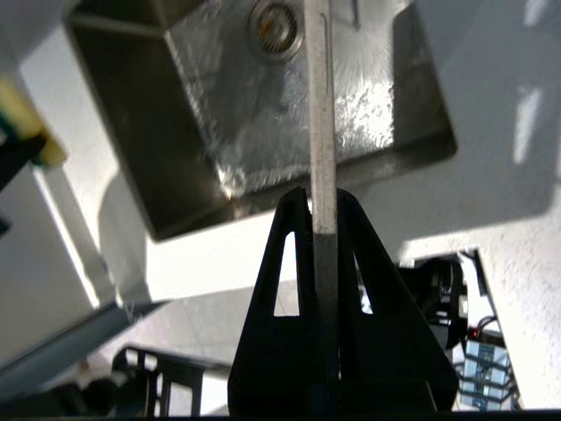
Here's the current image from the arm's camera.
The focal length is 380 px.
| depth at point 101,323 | 77.4cm |
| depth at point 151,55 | 71.8cm |
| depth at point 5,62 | 71.5cm |
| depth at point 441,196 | 41.4cm |
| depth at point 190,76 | 76.8cm |
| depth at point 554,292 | 38.5cm |
